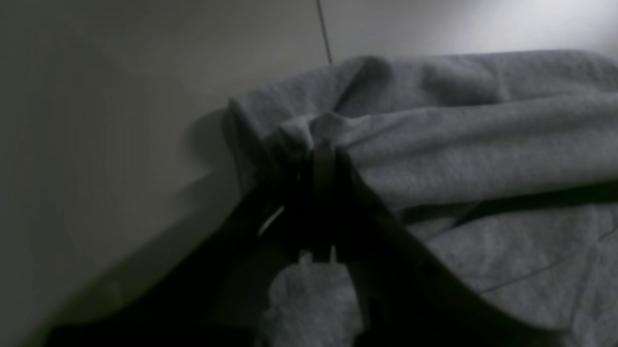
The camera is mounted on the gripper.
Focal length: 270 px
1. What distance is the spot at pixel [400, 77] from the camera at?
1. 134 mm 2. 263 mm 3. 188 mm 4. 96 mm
1
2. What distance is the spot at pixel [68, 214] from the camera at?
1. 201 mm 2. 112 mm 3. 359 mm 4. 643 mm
2
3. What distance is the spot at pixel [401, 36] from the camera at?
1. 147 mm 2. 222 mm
1
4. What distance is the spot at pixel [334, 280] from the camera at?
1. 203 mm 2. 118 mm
2
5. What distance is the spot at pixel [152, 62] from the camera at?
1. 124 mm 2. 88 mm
1
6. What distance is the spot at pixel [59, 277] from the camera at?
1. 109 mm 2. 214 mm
1
